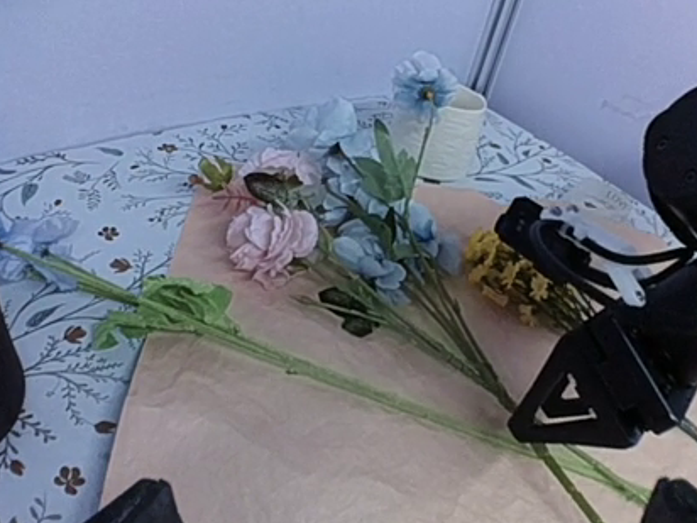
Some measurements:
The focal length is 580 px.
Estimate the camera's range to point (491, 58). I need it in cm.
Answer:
85.1cm from the camera.
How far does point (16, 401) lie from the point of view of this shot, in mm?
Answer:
The depth is 277mm.
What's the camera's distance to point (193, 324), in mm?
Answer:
I'd say 353mm.
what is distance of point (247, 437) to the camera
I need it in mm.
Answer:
Looks like 314mm.
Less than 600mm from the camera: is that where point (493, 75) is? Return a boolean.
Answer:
false
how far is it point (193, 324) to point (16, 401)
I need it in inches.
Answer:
approx 4.8in
